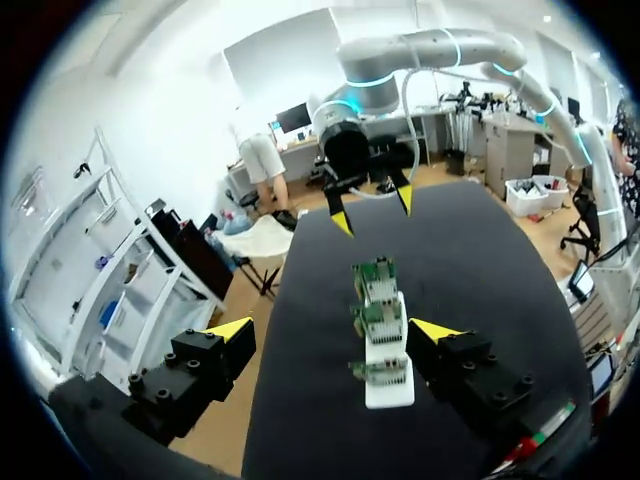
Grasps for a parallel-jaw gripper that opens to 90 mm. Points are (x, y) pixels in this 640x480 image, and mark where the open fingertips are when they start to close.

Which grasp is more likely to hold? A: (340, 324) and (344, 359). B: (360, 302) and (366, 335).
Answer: B

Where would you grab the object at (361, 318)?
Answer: [[350, 322], [405, 307]]

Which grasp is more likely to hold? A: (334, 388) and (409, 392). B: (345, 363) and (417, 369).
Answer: B

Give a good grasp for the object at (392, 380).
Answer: [[368, 392], [395, 346]]

